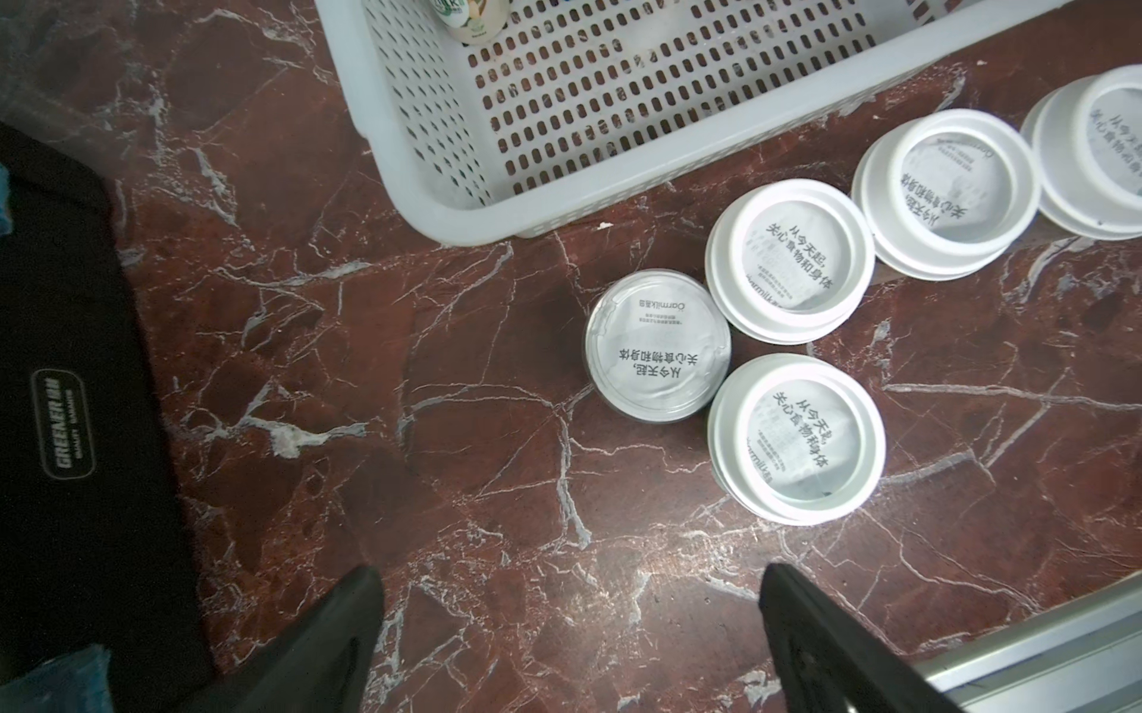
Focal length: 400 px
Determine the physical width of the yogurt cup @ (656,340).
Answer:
6.9 centimetres
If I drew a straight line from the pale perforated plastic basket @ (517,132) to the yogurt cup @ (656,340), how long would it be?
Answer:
17.0 centimetres
